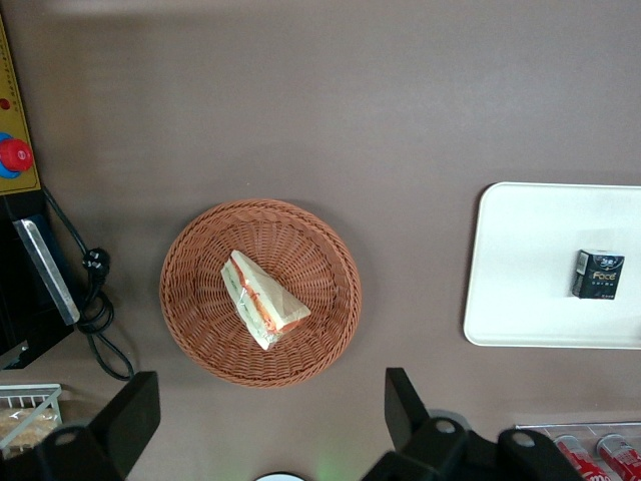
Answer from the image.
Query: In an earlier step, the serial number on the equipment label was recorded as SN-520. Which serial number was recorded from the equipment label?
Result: SN-520
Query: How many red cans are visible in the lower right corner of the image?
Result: Two red cans are visible.
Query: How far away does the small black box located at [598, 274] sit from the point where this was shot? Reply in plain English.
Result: Seen from the camera, the small black box located at [598, 274] lies at a depth of 57.6 cm.
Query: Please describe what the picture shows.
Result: The picture shows a grey surface viewed from above, with a sandwich in a round wicker basket, a tray holding a little box, some drink cans, and dark gripper parts along the lower edge.
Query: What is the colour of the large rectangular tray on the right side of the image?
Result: The tray is white.
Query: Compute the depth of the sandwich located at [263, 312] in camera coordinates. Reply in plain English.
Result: In camera coordinates, the sandwich located at [263, 312] has a depth of 51.3 cm.
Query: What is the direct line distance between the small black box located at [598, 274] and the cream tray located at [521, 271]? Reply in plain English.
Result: The straight-line distance between the small black box located at [598, 274] and the cream tray located at [521, 271] is 10.5 cm.
